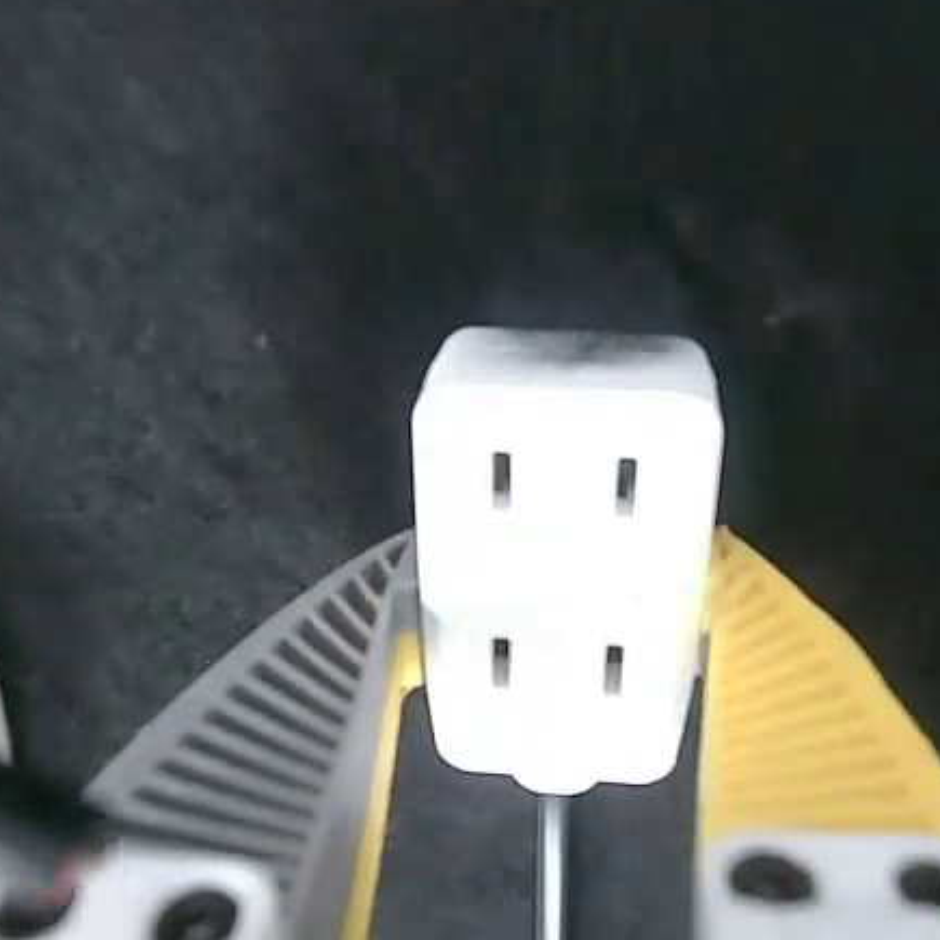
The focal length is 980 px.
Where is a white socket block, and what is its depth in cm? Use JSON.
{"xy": [565, 444], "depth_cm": 9.3}
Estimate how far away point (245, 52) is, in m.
0.101
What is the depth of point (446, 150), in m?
0.104
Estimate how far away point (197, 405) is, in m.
0.115
